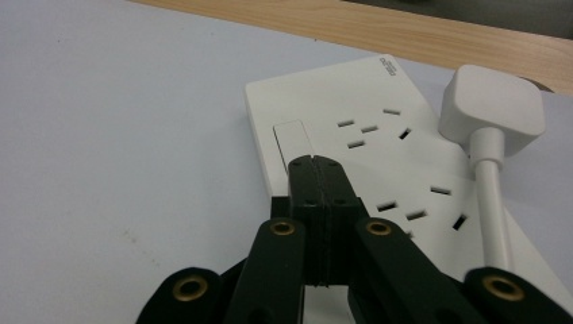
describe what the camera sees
A white power strip lies at an angle on a pale surface, with a white plug and its cable on the right side. Black gripper fingers with brass-coloured rings at the joints reach in from the bottom, and there's a wood-coloured strip along the top.
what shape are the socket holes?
They're narrow rectangular slots.
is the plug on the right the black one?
No, the plug on the right is white.
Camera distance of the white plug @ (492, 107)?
The estimated depth of the white plug @ (492, 107) from the camera is 4.7 inches.
